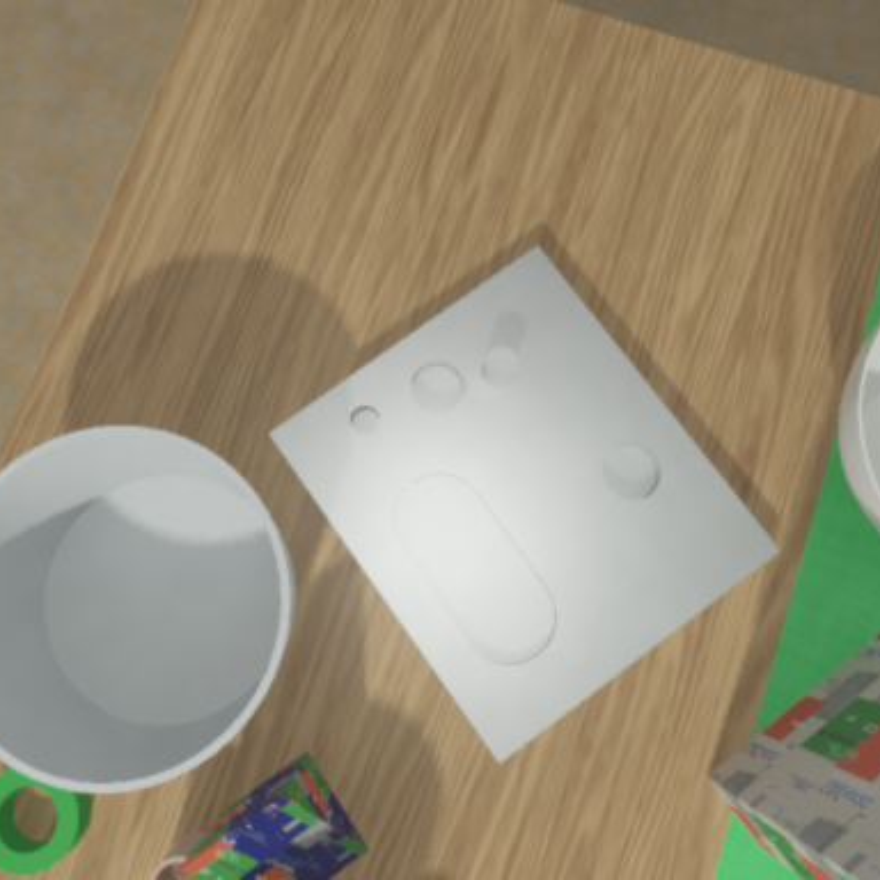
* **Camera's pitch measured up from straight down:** 10 deg
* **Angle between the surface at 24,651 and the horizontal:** 84 deg
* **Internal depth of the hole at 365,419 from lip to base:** 1.4 centimeters
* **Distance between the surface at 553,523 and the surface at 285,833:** 19.8 centimeters
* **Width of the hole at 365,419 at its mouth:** 1.6 centimeters
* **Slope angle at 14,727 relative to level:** 84 deg
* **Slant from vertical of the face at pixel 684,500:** 90 deg
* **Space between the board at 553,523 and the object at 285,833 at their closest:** 7.9 centimeters
